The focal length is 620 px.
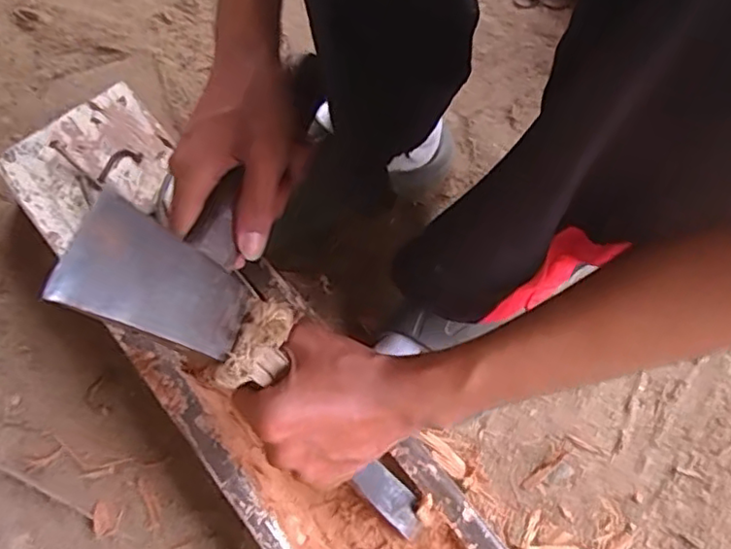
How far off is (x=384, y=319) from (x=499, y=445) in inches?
5.84

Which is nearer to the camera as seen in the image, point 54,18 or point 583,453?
point 583,453

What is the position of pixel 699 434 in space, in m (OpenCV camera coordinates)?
(0.284, 0.136, 0.521)

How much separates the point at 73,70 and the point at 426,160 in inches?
15.57

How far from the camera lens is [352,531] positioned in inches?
18.18

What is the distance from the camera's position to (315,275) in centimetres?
56.4

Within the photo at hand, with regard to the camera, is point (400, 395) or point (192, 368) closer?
point (400, 395)

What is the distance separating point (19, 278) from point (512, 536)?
500 mm

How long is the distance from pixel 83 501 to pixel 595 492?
1.379ft

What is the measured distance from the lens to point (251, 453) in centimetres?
47.7

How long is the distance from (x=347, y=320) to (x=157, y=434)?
0.627 feet

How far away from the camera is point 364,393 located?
38.4cm

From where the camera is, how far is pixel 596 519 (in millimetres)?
497

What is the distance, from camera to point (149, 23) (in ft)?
2.27

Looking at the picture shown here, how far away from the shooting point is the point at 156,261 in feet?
1.16

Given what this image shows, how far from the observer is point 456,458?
51.5 cm

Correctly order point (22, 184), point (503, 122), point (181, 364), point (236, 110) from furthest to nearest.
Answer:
point (503, 122)
point (22, 184)
point (181, 364)
point (236, 110)

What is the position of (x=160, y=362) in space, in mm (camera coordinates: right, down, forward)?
(-162, 70, 489)

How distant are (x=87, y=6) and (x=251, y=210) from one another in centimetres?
47.1

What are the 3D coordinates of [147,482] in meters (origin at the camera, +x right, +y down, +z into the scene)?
(-0.181, 0.172, 0.512)

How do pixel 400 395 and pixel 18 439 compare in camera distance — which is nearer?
pixel 400 395

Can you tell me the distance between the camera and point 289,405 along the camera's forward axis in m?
0.38

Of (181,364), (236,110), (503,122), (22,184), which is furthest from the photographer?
(503,122)
